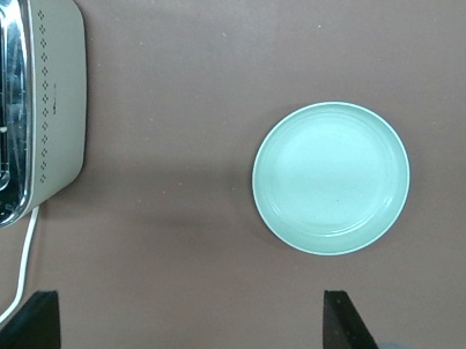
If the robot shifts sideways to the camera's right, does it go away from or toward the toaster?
away from
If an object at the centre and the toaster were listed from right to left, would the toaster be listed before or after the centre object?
after
